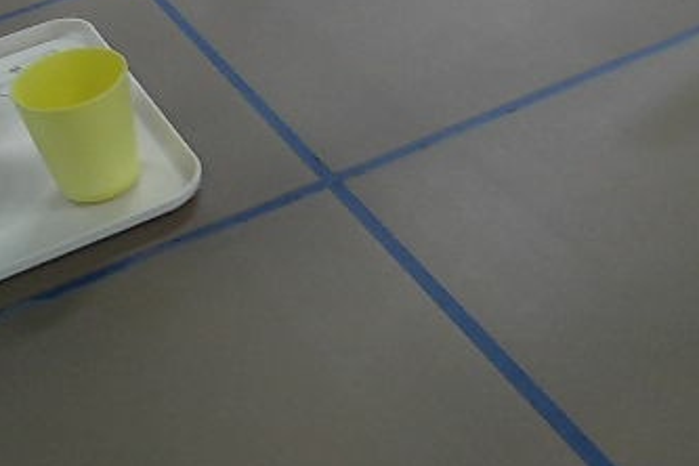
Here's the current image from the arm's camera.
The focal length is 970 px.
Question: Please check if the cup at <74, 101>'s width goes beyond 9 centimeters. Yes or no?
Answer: no

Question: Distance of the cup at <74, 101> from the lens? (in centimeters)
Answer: about 65.5 centimeters

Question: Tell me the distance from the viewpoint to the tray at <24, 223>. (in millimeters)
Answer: about 649 millimeters

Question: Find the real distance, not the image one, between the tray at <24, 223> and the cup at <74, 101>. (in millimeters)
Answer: about 89 millimeters

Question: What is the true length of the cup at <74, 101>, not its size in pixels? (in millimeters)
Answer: about 101 millimeters

